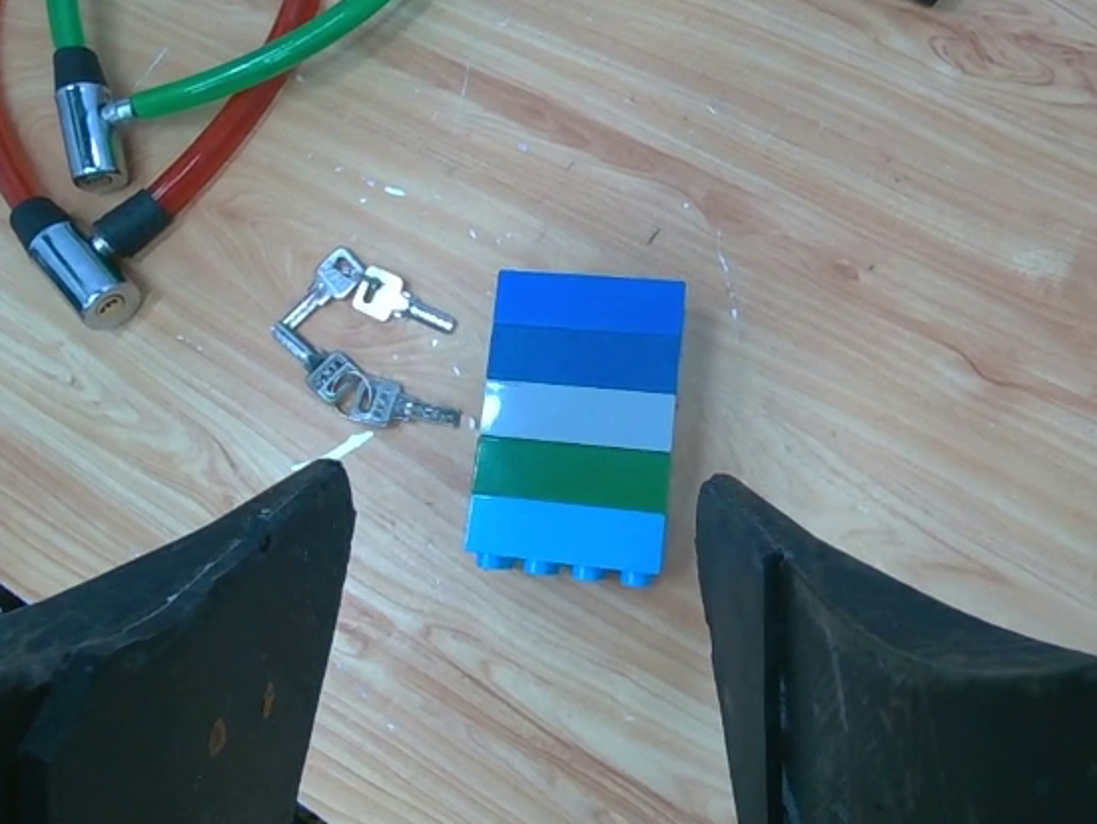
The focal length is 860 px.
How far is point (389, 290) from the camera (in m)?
0.33
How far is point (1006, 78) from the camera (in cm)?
31.7
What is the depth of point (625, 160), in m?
0.33
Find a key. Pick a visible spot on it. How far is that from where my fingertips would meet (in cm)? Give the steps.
Where the fingertips would meet: pixel (519, 482), depth ≈ 14.9 cm
Key: pixel (383, 298), depth ≈ 33.2 cm
Forward = object depth - fingertip depth = 33.2 - 14.9 = 18.3 cm
Right of the fingertips ≈ -6.0 cm
Down from the fingertips ≈ -4.9 cm
Distance = √(forward² + right² + down²) = √(18.3² + (-6.0)² + (-4.9)²) = 19.9 cm
